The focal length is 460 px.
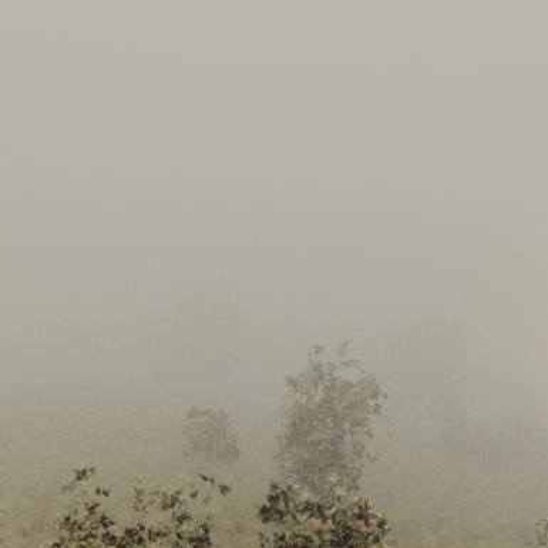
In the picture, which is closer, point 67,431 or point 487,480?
point 67,431

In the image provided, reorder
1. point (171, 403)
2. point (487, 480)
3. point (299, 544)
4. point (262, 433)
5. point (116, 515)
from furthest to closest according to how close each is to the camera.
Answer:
1. point (171, 403)
2. point (262, 433)
3. point (487, 480)
4. point (116, 515)
5. point (299, 544)

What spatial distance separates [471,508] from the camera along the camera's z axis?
21.3 m

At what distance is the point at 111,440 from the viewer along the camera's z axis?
26088mm

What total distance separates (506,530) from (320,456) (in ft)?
31.2

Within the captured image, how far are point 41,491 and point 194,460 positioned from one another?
8.58 m

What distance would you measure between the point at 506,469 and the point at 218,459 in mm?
24275

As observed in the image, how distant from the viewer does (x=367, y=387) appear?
17346 millimetres

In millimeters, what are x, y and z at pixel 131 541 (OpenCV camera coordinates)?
(-2279, 4356, 7182)

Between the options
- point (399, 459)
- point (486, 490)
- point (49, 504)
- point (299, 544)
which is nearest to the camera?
point (299, 544)

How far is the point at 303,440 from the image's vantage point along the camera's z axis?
16667mm

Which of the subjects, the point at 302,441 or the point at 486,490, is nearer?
the point at 302,441

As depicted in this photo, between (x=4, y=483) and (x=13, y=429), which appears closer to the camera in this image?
(x=4, y=483)

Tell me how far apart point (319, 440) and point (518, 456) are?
3101 centimetres

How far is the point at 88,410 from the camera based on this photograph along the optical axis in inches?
1370

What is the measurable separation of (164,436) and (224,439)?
786 centimetres

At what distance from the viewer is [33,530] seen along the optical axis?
1346 centimetres

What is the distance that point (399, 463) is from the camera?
31037 mm

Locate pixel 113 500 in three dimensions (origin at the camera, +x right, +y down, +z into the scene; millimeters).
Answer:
(-5623, 8060, 15760)

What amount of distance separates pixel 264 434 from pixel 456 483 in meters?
13.3
